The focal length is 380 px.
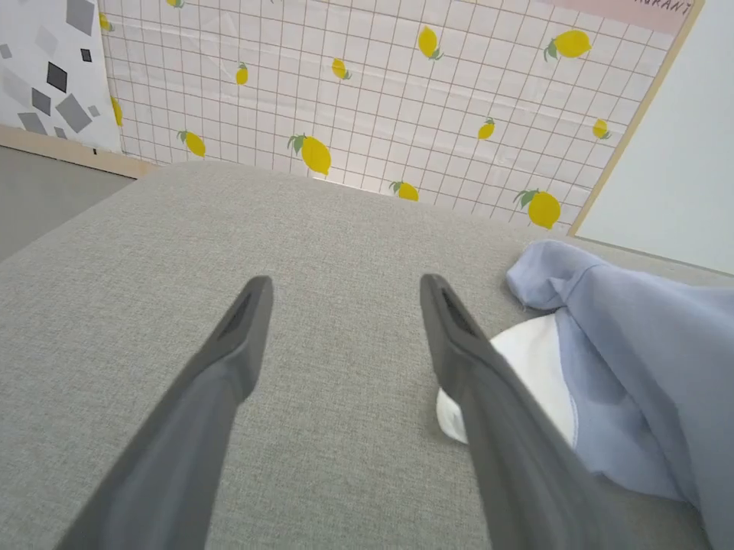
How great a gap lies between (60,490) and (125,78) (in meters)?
1.056

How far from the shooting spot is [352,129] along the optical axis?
0.895 m

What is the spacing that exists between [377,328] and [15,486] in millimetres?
215

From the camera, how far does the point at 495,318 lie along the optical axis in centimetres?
30.3

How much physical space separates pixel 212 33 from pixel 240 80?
11.3 cm

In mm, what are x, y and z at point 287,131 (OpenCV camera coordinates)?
(-201, -368, 914)

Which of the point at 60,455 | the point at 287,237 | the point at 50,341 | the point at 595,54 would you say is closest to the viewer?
the point at 60,455

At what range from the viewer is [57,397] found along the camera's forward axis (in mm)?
188

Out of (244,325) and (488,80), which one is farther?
(488,80)

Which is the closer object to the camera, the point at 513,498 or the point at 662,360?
the point at 513,498

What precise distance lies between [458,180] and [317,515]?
0.877 m

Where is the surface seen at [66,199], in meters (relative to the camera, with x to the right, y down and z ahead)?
(-0.809, -0.203, 0.906)

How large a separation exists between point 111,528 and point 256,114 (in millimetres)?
987

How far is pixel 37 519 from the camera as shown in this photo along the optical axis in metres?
0.147

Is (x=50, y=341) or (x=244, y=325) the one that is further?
(x=50, y=341)

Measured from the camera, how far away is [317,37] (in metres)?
0.784

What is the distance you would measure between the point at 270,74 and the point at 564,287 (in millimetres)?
813

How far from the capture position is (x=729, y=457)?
19.2 cm

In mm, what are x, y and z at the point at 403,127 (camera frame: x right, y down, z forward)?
(85, -353, 879)

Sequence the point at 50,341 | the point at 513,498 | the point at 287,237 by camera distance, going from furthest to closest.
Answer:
1. the point at 287,237
2. the point at 50,341
3. the point at 513,498

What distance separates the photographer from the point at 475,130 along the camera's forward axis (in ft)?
2.845

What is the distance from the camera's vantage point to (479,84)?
81.1 centimetres

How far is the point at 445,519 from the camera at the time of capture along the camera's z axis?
0.188 m
